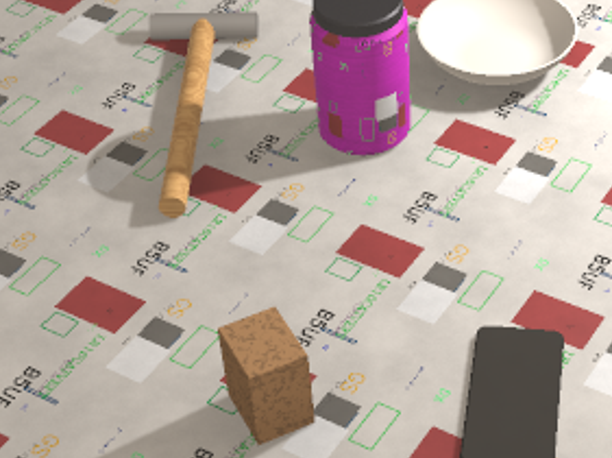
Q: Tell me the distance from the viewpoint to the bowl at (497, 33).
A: 5.0 feet.
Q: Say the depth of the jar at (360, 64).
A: 4.3 feet.
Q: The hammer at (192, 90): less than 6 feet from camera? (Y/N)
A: Y.
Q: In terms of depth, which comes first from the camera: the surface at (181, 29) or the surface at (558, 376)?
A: The surface at (558, 376).
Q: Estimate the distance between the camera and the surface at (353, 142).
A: 4.5 feet.
